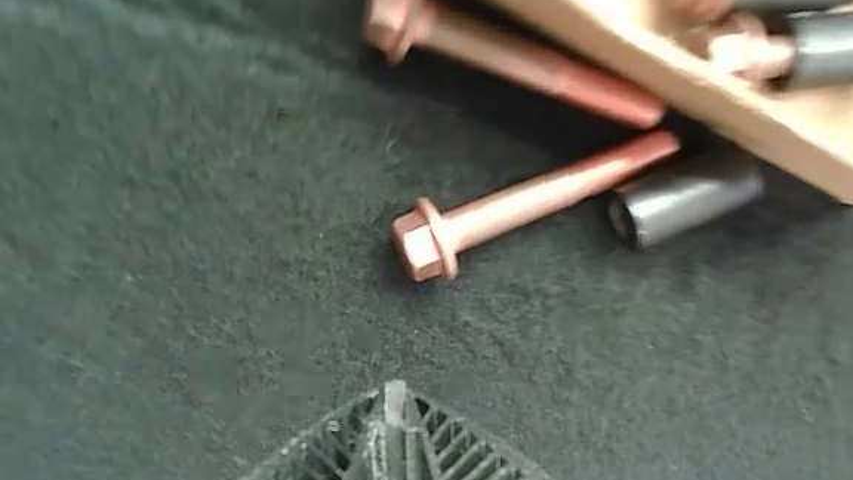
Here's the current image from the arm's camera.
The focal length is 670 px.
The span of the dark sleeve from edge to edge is 1.8 cm.
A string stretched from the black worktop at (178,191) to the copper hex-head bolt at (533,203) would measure 8.2 cm.
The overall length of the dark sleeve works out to 4.1 cm.
